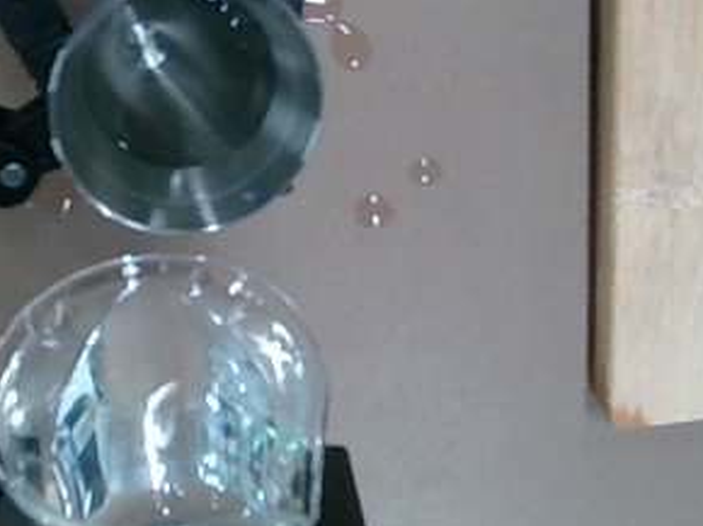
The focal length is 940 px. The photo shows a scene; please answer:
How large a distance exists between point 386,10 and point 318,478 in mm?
184

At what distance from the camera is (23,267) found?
1.028 ft

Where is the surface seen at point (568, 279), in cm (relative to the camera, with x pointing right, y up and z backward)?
(7.6, -0.5, -34.8)

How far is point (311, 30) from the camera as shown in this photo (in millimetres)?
291

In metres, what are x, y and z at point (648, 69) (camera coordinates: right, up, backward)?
(0.091, 0.060, -0.297)

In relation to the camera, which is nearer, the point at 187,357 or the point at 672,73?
the point at 187,357

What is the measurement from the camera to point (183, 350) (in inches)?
5.75

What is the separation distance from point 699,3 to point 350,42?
0.345 feet

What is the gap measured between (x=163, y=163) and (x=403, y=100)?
16.1 centimetres

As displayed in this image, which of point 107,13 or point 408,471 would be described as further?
point 408,471

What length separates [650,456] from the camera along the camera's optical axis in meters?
0.39

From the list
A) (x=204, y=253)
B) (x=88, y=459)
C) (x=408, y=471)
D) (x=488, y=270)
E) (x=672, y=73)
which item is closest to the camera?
(x=88, y=459)

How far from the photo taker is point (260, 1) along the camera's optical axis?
0.14 meters

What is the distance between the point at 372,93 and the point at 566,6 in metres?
0.07

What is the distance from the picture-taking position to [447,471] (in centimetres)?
38.0

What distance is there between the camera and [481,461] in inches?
14.97

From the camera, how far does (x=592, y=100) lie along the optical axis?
319mm
